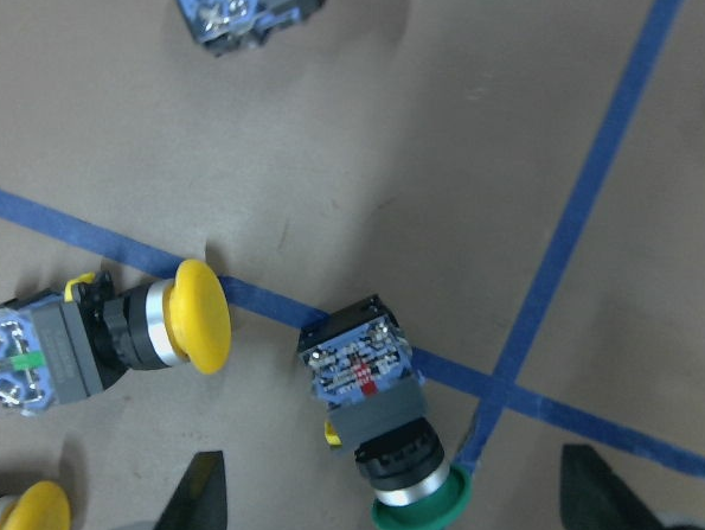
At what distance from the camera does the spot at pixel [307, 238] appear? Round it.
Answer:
8 in
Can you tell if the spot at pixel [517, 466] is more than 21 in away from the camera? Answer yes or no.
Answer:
No
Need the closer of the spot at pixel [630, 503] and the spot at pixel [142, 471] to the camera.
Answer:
The spot at pixel [630, 503]
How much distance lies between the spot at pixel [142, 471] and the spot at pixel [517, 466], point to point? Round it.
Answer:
6 in
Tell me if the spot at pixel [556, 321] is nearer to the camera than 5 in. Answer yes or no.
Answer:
No
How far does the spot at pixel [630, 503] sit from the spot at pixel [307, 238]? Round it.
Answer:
5 in
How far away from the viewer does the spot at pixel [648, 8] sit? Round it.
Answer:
8 in
